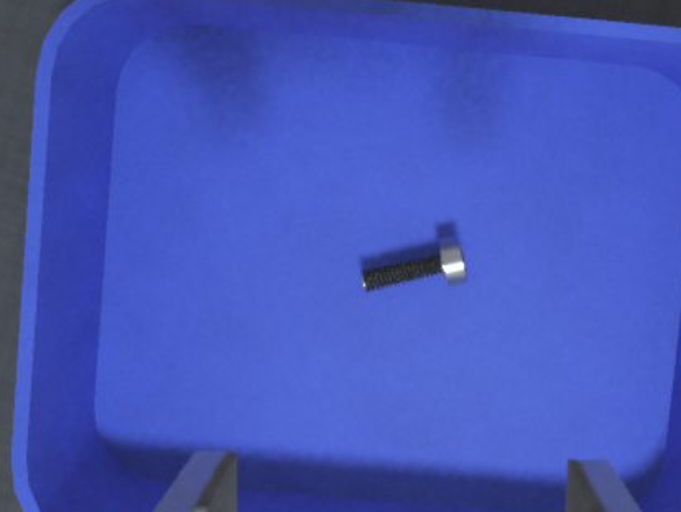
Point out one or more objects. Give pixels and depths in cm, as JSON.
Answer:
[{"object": "bin", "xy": [420, 390], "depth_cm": 31.0}, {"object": "bolt", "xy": [421, 267], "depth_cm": 29.1}]

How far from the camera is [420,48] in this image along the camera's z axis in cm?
29.4

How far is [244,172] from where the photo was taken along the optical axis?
0.305 m

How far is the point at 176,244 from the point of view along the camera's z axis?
0.311m

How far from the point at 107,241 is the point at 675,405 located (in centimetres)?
23.2

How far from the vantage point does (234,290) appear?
311 mm

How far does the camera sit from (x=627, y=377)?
303 mm

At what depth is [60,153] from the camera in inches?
10.35

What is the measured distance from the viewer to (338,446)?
31.5 cm

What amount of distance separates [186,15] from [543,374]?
0.634ft

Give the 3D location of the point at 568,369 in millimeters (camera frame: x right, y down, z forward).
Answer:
(91, 45, 305)

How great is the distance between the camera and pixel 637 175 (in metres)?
0.293

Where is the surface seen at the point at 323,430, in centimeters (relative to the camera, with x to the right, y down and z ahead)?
(-0.7, 6.9, 31.5)
